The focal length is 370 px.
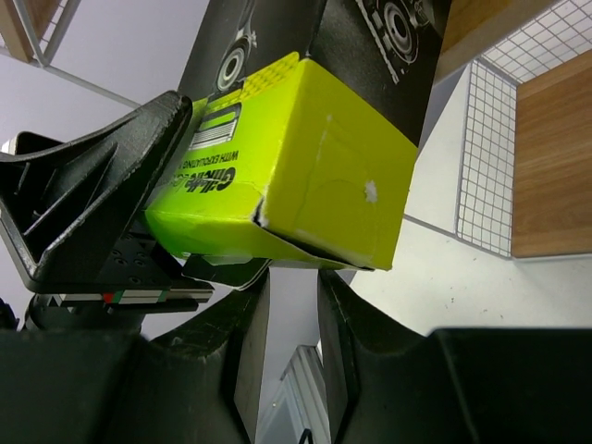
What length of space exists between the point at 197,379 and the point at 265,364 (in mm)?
682

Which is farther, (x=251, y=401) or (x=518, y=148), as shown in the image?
(x=518, y=148)

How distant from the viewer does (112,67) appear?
0.44 metres

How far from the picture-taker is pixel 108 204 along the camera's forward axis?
0.14m

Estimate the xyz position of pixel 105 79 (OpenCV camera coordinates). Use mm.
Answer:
(-230, -173, 440)

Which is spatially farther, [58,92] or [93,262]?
[58,92]

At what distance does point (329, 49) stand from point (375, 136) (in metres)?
0.03

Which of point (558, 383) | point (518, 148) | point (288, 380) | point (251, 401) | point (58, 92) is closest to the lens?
point (558, 383)

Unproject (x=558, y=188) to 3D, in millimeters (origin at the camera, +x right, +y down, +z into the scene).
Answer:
(236, -29, 322)

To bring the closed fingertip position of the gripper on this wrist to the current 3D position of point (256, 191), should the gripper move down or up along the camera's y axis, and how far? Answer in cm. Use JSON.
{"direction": "up", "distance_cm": 2.5}

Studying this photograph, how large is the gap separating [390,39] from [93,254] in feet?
0.42

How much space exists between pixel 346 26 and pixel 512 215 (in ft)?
1.10

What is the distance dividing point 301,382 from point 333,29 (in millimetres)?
644

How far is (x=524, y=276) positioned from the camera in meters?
0.34

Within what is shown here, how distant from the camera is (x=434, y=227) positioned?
1.066ft

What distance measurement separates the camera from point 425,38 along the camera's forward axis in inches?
4.60

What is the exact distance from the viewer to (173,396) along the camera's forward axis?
0.05 meters

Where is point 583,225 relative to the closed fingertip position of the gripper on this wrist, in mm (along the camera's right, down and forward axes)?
(239, -15, 144)

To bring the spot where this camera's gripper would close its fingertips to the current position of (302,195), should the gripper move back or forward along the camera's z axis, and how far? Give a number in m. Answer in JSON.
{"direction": "back", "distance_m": 0.063}

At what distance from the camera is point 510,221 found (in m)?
0.36

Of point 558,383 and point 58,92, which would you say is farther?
point 58,92

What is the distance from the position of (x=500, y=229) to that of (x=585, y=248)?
0.242 ft

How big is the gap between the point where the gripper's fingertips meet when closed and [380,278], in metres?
0.41

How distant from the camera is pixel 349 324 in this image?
3.28 inches

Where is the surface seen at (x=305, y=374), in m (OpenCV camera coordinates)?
(0.020, 0.268, 0.634)

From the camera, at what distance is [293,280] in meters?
0.62

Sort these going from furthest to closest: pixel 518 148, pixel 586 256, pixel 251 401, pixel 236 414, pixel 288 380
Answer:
pixel 288 380, pixel 518 148, pixel 586 256, pixel 251 401, pixel 236 414
